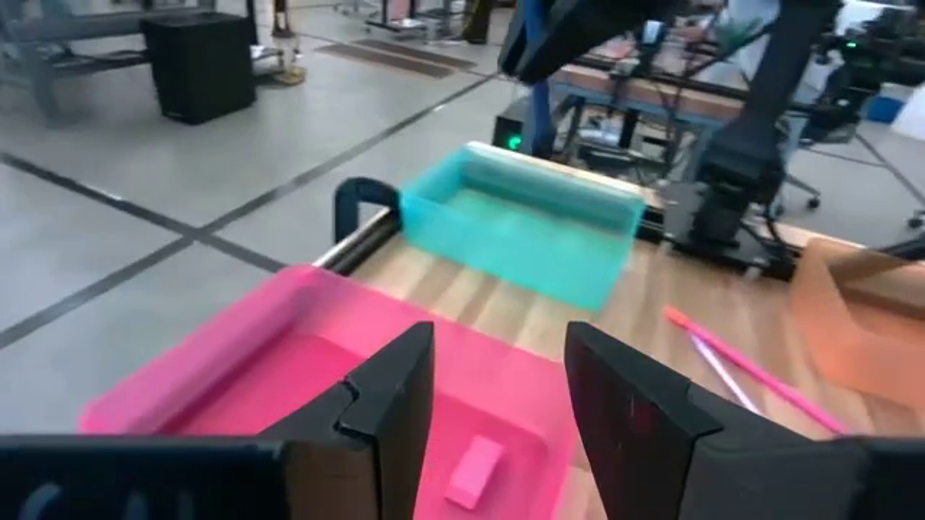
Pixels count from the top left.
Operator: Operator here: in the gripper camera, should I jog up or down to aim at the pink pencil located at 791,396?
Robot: Down
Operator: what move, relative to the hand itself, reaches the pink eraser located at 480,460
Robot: 0 mm left, 183 mm down, 162 mm forward
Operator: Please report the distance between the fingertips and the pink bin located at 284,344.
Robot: Approximately 332 mm
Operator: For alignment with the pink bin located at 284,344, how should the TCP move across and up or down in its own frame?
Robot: 165 mm left, 143 mm down
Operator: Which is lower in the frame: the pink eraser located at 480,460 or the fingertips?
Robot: The pink eraser located at 480,460
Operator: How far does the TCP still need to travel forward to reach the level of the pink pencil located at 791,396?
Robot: Approximately 255 mm
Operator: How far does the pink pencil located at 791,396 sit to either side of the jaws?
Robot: 281 mm right
